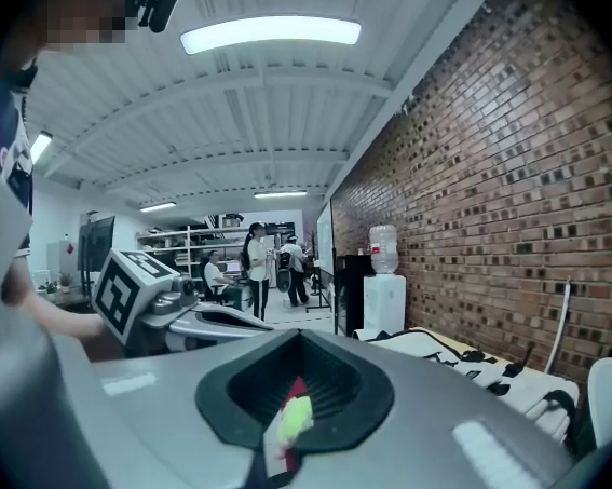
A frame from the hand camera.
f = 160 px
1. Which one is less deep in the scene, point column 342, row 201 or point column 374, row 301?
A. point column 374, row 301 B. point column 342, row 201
A.
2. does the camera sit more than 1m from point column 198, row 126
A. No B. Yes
B.
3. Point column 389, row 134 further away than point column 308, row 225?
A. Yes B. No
B.
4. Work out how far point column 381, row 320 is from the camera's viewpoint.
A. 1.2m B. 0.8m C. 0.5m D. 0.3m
A.
